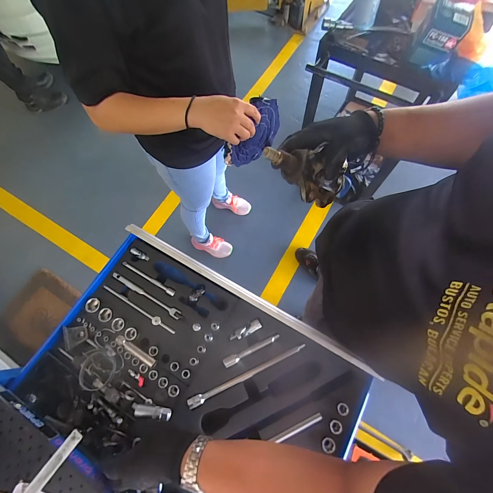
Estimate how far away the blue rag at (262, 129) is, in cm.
59.1
